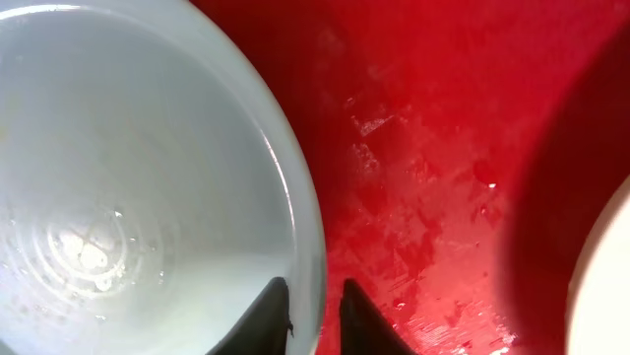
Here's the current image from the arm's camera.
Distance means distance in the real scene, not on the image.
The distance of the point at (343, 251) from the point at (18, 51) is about 13.4 centimeters.
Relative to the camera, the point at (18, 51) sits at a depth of 11.1 centimeters.
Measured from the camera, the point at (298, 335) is 11.8 centimeters away.
